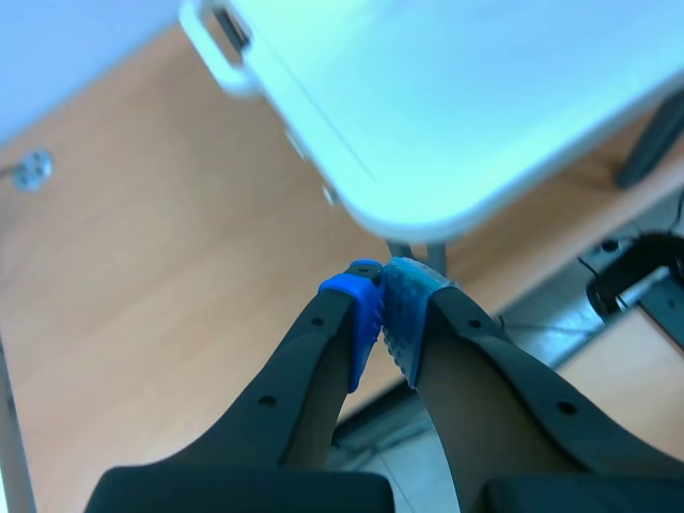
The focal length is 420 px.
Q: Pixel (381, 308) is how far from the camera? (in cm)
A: 12.5
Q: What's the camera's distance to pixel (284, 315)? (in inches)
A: 19.7
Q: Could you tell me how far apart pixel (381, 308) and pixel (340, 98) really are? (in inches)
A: 8.4
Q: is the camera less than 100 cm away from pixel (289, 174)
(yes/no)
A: Yes
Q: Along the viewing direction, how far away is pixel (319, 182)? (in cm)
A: 55.3
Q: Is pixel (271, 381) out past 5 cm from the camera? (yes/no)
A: Yes
